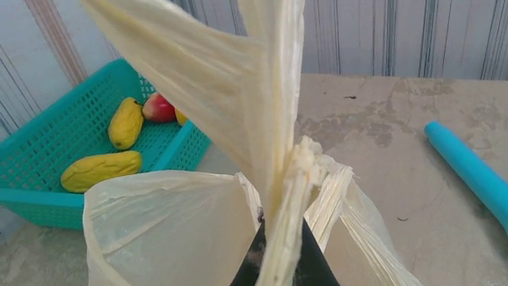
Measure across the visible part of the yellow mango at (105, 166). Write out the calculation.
Real size ≈ 12.2 cm
Opposite edges: (62, 183), (140, 154)
Size in pixels = √((140 − 62)² + (183 − 154)²) = 83 px
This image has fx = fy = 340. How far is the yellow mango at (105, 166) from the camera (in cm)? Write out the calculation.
Distance from the camera = focal length × real size ÷ size in pixels = 340 × 12.2 ÷ 83 = 50.0 cm
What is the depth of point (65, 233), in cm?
44.6
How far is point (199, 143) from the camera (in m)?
0.508
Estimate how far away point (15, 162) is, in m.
0.458
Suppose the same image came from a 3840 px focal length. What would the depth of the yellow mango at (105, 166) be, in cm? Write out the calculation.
Distance from the camera = focal length × real size ÷ size in pixels = 3840 × 12.2 ÷ 83 = 564.4 cm
